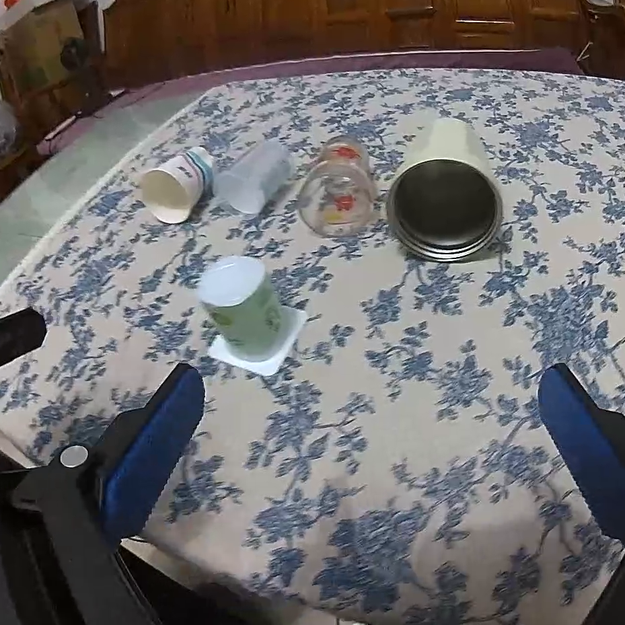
Taking its longest dimension, the green cup @ (237, 293) measures about 7.4 centimeters.
Of the green cup @ (237, 293) and the white paper cup @ (173, 187), the lower depth value goes to the green cup.
In the real scene, the white paper cup @ (173, 187) and the green cup @ (237, 293) are separated by 23.3 centimeters, point to point.
